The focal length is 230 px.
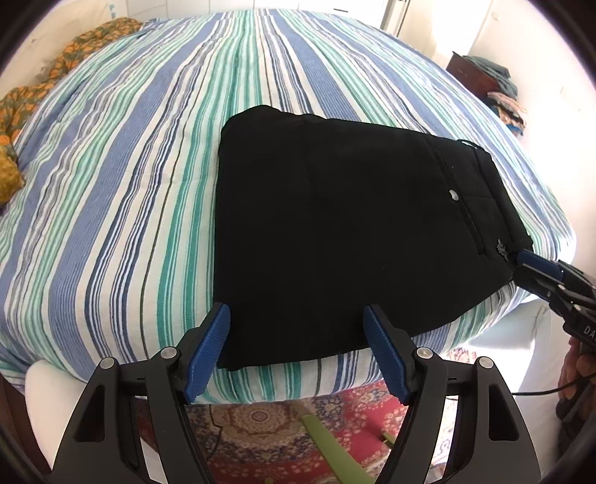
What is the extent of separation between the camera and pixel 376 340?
0.313ft

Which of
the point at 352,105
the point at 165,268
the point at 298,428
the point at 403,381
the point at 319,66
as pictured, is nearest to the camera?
the point at 403,381

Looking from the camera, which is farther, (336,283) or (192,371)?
(336,283)

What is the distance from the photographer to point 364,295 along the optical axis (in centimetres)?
14.0

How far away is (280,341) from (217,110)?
0.31 meters

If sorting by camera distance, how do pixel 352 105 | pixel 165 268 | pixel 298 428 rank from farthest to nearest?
pixel 298 428 → pixel 352 105 → pixel 165 268

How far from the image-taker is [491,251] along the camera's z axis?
0.15 metres

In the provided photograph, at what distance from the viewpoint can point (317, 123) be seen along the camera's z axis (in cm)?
21.2

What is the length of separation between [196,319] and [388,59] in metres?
0.79

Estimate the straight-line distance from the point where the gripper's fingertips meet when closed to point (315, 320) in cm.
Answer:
1.6

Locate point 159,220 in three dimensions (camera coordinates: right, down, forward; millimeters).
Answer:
(-124, -23, 181)

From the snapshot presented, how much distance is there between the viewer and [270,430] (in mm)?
475

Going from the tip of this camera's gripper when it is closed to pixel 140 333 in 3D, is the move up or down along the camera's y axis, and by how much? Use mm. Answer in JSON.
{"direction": "down", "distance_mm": 28}

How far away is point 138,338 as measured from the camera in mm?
127

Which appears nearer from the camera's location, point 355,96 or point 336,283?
point 336,283

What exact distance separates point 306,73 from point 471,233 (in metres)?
0.40

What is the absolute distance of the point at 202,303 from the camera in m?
0.15

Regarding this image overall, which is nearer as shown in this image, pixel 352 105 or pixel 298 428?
pixel 352 105

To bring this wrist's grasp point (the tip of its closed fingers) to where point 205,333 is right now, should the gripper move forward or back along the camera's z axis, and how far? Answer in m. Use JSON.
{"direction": "back", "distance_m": 0.043}

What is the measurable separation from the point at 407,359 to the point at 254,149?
0.651 ft

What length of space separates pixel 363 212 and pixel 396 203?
33mm

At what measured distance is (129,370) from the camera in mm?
60

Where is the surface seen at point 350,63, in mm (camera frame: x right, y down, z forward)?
(129, -429, 401)

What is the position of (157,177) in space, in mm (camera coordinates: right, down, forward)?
(-152, -75, 211)

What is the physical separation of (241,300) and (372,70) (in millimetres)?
567

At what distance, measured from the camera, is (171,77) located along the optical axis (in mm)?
324

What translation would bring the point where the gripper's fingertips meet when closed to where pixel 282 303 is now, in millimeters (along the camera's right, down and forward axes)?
(-8, 0, 5)
